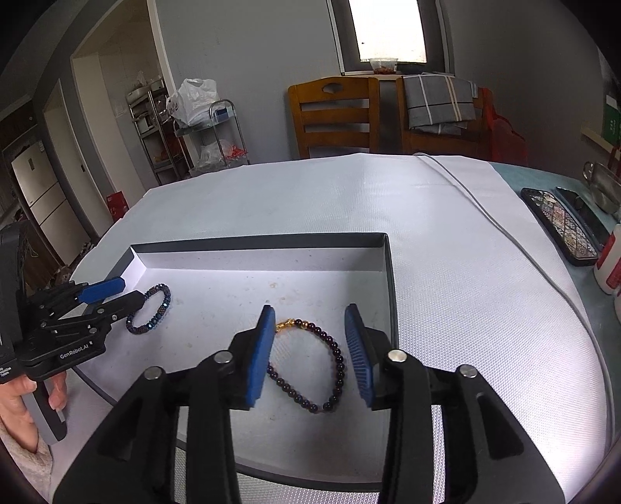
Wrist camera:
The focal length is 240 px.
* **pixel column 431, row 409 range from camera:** 2.0 in
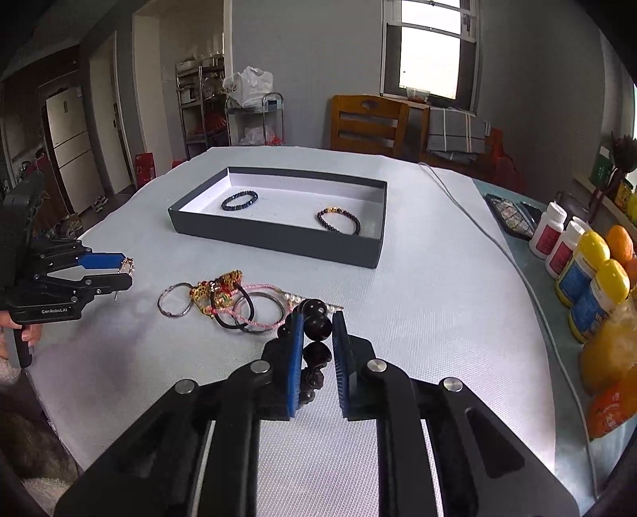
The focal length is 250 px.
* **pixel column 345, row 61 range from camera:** 38.2 in
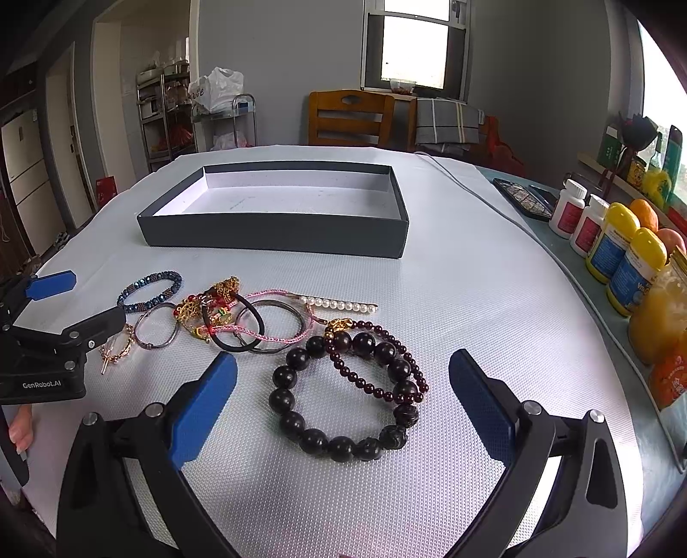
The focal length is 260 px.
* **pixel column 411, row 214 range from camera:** 12.5 in
